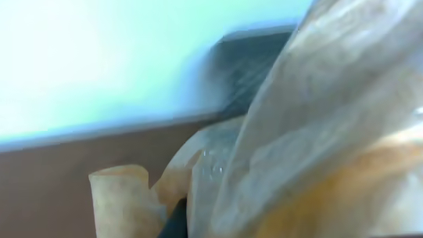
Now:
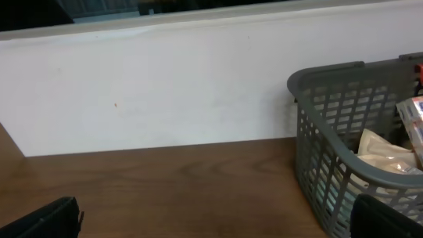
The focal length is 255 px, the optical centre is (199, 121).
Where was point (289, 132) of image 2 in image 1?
[208, 109]
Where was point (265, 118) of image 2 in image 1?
[179, 94]
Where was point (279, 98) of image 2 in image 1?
[196, 69]
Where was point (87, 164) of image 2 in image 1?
out of view
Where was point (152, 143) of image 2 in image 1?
[23, 135]
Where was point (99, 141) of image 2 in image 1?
out of view
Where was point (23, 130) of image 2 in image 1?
out of view
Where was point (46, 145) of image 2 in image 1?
out of view
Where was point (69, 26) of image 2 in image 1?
out of view
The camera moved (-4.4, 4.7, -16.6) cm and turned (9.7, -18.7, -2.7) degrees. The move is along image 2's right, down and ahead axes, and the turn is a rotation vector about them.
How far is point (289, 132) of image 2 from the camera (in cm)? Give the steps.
In image 1: (208, 109)
Lens distortion: small
With the camera's turn undone = (208, 109) rotated by (-9.7, 18.7, 2.7) degrees = (296, 156)
Parallax in y = 156 - 132 = 24 px
Pixels from centre = 156 - 121 = 35 px
Depth = (focal length * move down - pixels from centre * move ahead) / parallax = (255 * 4.7 - 35 * (-16.6)) / 24 = (1198.5 - (-581)) / 24 = 1779.5 / 24 = 74.1 cm
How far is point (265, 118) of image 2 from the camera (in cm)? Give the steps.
In image 1: (179, 94)
Lens distortion: small
With the camera's turn undone = (179, 94) rotated by (-9.7, 18.7, 2.7) degrees = (264, 139)
Parallax in y = 139 - 118 = 21 px
Pixels from centre = 139 - 121 = 18 px
Depth = (focal length * move down - pixels from centre * move ahead) / parallax = (255 * 4.7 - 18 * (-16.6)) / 21 = (1198.5 - (-298.8)) / 21 = 1497.3 / 21 = 71.3 cm
